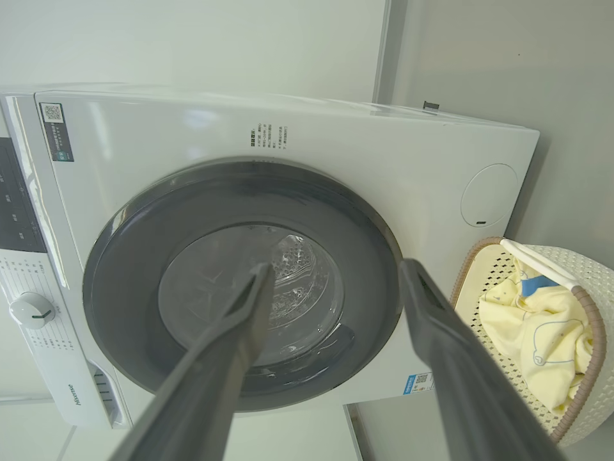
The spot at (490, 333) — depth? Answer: 44.9 cm
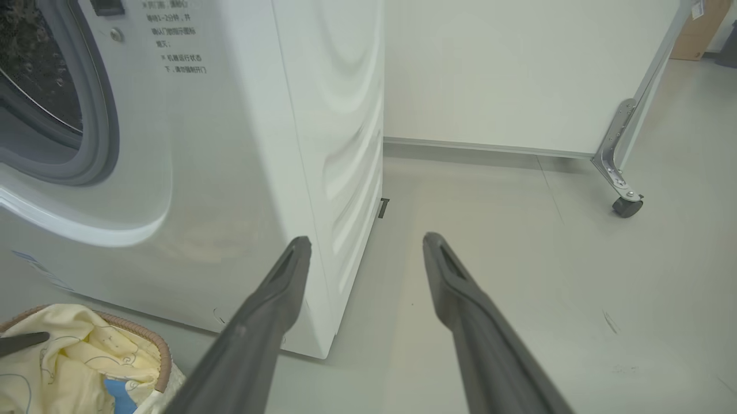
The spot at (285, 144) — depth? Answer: 20.7 cm
